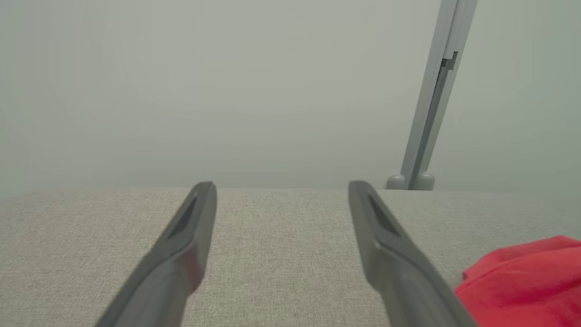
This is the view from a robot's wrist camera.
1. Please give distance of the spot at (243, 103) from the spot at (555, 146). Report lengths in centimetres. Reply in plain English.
69.4 cm or so.
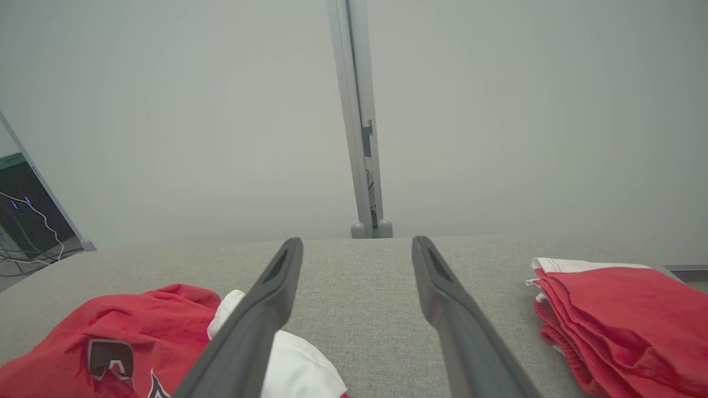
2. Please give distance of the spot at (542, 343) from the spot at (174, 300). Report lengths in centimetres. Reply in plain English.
32.7 cm or so.
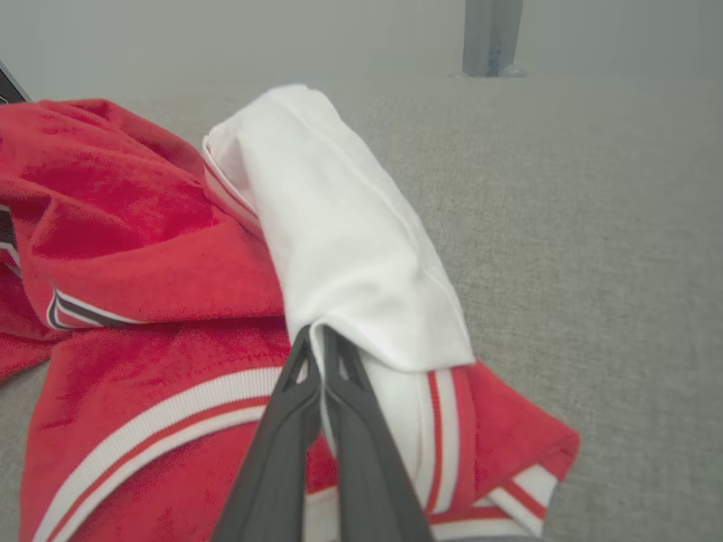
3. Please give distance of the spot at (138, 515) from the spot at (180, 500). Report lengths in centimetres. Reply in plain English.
1.2 cm or so.
